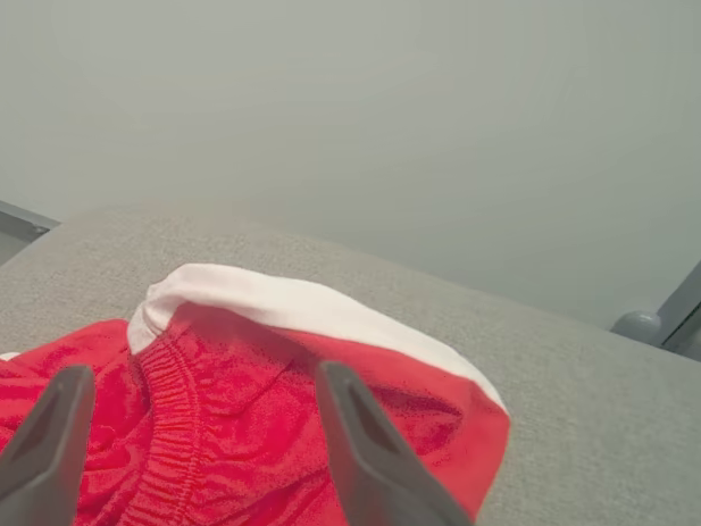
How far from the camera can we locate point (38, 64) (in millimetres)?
649

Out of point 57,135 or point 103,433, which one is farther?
point 57,135

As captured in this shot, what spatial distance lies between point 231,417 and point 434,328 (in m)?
0.18

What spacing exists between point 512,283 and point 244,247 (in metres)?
0.41

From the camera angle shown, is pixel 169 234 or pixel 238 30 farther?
pixel 238 30

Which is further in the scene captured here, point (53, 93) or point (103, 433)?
point (53, 93)

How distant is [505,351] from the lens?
0.34 meters

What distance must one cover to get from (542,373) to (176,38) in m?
0.50

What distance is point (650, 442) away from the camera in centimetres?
30.6

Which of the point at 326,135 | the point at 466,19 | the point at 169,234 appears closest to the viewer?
the point at 169,234

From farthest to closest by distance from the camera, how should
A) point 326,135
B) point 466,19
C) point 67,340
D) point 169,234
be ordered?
point 326,135 → point 466,19 → point 169,234 → point 67,340

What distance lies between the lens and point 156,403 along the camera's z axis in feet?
0.58

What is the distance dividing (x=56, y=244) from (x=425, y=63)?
1.297 feet

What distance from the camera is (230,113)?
2.103 ft

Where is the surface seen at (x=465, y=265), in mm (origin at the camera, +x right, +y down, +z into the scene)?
(125, 5, 693)

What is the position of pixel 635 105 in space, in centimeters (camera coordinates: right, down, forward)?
(24.3, -13.6, 56.9)

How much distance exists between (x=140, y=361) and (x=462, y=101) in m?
0.48

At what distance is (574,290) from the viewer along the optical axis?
685mm

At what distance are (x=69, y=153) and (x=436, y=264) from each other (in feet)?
1.63

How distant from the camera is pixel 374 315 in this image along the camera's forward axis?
209mm

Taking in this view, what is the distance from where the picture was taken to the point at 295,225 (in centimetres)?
70.8

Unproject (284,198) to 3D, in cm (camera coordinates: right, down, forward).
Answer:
(-7.9, -7.7, 68.9)

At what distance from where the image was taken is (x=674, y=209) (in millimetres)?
616
